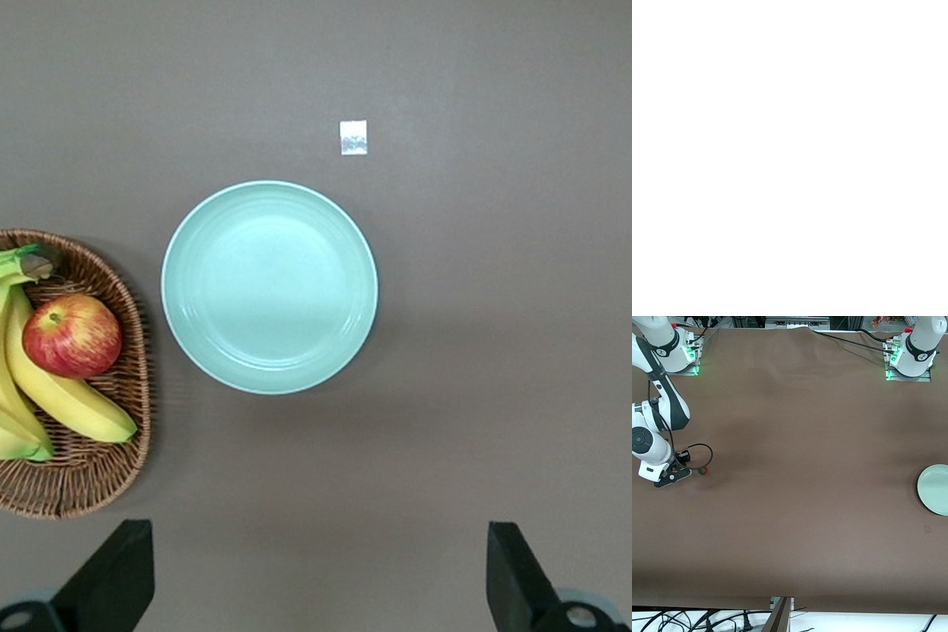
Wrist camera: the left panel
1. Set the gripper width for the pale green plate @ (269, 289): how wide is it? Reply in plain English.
In reality, the pale green plate @ (269, 289) is 19.9 cm wide.
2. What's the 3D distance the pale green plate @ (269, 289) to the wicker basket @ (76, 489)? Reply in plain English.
In the real scene, the pale green plate @ (269, 289) and the wicker basket @ (76, 489) are separated by 27.7 cm, point to point.
